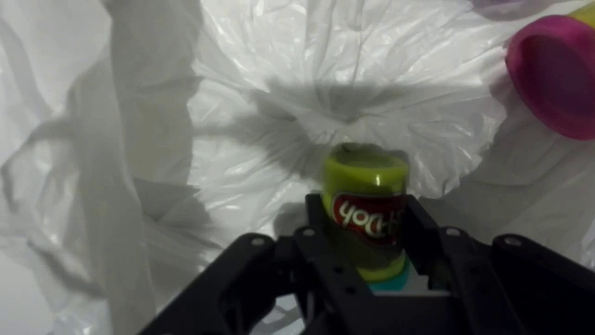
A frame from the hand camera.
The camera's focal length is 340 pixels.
**Work out how far the green cup near x=367, y=178 is from the camera's viewpoint. Measure in centimeters.**
13.9

**distance point x=429, y=166 and the green cup near x=367, y=178
Measure in centimeters.**
5.1

**For this photo, is point x=366, y=302 or point x=136, y=135 closer to the camera?**
point x=366, y=302

**If I'm looking through this camera, how far away is point x=162, y=43? Measure in centimeters.**
16.2

**How far away from the viewer does point x=429, y=166 sit? Measure in centimeters.**
17.3

**Is point x=373, y=83 more than 10 cm from where the picture was taken? Answer yes or no.**
yes

**How far into the scene is point x=572, y=162, counting from the camera? Measure in centimeters.**
15.6

